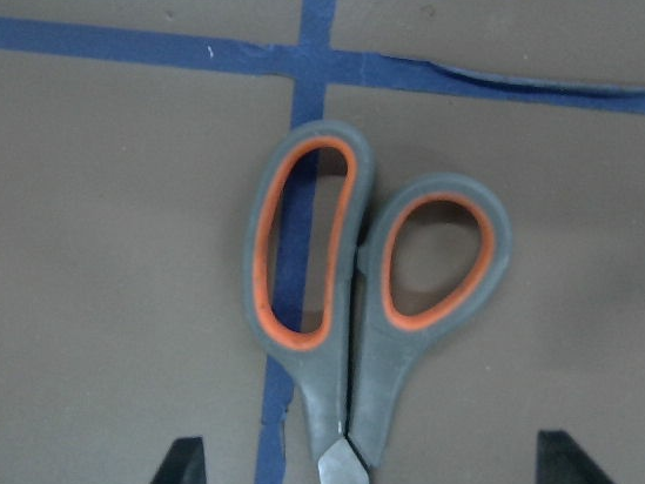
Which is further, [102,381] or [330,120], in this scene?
[102,381]

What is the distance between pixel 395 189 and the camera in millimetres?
167

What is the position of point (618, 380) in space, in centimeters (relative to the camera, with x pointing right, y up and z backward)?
(9.2, -4.3, -16.8)

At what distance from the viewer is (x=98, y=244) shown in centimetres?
17.7

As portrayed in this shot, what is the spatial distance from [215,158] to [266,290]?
0.04m

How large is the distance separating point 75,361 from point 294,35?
12.7cm

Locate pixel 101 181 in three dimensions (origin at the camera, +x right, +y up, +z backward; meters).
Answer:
(-0.070, 0.019, -0.175)

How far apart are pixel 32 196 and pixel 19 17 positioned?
56mm

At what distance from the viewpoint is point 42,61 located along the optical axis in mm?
172

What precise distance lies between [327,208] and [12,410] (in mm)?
128

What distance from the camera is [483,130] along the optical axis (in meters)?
0.16

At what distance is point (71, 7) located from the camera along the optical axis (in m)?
0.17

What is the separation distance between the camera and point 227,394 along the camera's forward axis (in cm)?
17.9

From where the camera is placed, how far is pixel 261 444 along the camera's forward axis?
18.0 centimetres

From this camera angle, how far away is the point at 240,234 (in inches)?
6.82

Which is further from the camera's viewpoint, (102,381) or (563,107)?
(102,381)

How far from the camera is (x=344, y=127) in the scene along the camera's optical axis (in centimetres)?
15.9

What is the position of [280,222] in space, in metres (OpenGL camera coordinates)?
(-0.013, 0.006, -0.171)

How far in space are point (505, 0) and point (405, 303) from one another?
0.310 feet
